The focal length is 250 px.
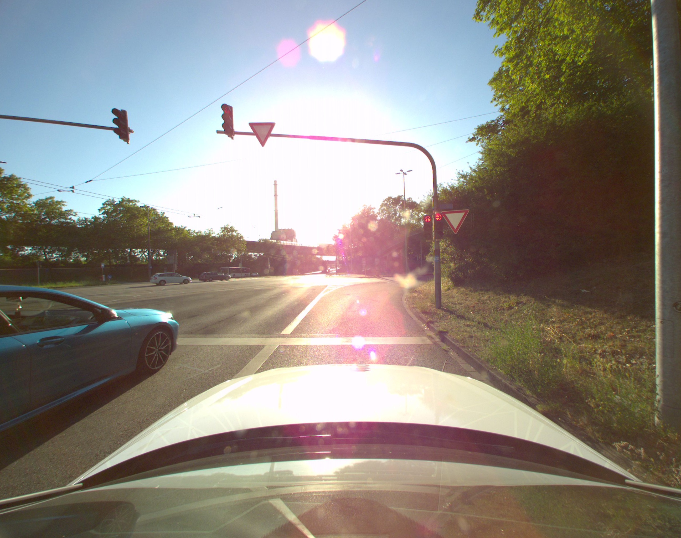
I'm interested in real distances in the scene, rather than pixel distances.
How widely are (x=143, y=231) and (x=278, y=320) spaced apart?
66.1 m

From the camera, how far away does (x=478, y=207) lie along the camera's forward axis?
29.7 feet

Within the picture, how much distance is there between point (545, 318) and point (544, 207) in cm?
467

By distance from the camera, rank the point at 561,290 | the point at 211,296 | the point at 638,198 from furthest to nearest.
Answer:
the point at 211,296 → the point at 638,198 → the point at 561,290

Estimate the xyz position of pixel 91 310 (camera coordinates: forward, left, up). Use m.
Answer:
(3.05, 3.04, -0.51)

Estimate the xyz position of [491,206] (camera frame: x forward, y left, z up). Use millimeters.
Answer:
(8672, -4984, 2052)

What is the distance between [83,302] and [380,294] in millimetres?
12227

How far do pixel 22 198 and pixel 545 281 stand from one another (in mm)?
55258

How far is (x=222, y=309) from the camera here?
389 inches

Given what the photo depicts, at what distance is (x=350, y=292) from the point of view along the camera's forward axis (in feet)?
49.6

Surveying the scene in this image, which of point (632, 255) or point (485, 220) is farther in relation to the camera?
point (485, 220)

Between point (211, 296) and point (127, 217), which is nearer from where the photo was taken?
point (211, 296)

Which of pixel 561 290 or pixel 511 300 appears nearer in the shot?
pixel 561 290

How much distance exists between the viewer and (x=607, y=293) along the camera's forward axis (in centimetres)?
531

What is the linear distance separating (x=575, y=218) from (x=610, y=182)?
153 cm

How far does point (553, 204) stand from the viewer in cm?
790

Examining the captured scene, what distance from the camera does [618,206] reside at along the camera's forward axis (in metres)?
7.04

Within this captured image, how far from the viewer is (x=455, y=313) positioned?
7.26 meters

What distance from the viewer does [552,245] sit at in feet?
25.4

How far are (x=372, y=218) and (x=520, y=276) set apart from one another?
233 feet

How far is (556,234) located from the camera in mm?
7481

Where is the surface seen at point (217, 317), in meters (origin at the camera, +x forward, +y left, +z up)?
(8.19, 4.10, -1.58)

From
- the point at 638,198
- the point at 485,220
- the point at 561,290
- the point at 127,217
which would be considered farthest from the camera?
the point at 127,217
